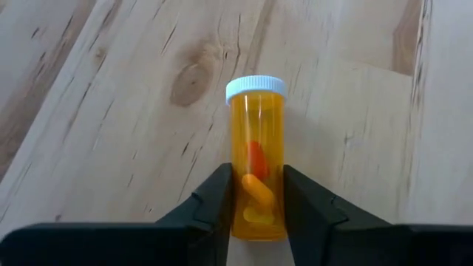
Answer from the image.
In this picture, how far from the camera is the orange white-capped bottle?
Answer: 3.6 inches.
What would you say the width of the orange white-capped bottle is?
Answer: 0.8 inches.
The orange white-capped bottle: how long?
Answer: 2.4 inches.
